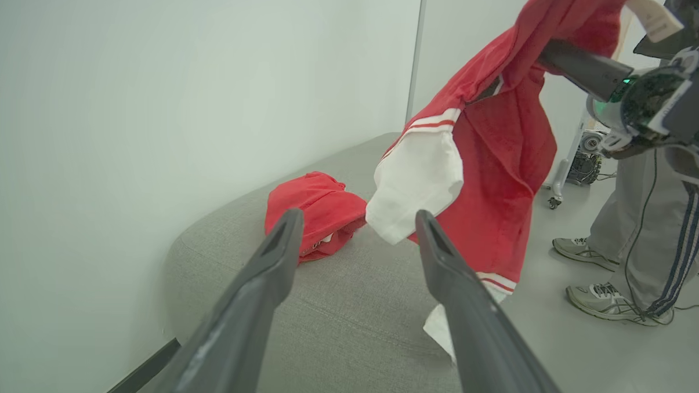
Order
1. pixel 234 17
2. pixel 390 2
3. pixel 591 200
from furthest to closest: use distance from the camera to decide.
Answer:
pixel 591 200 → pixel 390 2 → pixel 234 17

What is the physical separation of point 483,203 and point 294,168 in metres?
0.648

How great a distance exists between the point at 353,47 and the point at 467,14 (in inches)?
29.41

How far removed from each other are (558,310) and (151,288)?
1.056 metres

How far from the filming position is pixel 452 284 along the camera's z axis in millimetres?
91

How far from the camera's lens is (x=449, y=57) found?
139.4 cm

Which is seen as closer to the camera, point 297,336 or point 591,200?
point 297,336

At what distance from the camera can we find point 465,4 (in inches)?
51.76

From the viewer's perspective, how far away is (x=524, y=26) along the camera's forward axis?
19.0cm

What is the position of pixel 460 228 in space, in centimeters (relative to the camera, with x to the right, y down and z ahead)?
(10.9, 3.1, 27.2)

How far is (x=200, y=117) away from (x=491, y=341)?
602 millimetres

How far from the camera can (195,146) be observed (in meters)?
0.547

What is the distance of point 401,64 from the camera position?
1.378 m

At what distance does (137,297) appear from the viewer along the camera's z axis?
506mm

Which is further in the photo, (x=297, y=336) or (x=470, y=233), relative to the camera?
(x=297, y=336)

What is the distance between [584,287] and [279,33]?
1130 millimetres

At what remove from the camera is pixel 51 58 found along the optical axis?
1.103 ft

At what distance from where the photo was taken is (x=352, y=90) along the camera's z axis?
3.394 ft

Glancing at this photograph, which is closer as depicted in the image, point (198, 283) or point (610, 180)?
point (198, 283)

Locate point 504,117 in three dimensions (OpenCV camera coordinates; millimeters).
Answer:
(135, -68, 242)

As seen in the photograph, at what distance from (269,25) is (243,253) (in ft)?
1.653

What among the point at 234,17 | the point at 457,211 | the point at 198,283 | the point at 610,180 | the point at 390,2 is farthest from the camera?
the point at 610,180

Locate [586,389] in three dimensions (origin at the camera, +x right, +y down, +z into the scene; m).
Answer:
(0.546, 0.444, 0.585)
